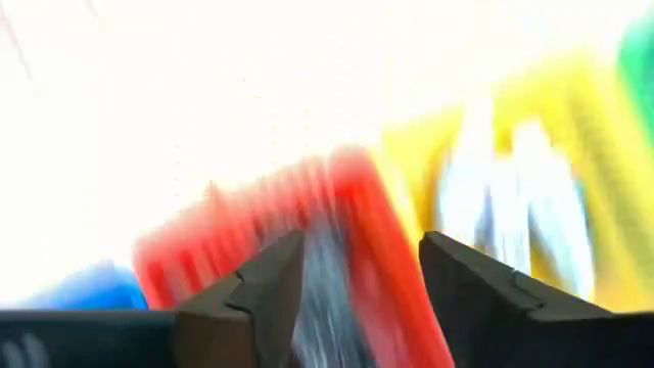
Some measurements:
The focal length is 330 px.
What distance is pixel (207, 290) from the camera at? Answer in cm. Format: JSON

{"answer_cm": 6.7}

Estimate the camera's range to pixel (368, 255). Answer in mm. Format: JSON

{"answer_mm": 202}

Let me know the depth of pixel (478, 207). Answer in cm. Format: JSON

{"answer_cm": 20.1}

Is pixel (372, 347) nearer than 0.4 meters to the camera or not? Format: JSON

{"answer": true}

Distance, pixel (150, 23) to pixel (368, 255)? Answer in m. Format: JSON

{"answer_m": 0.196}

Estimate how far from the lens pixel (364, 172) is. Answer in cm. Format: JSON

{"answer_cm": 20.4}

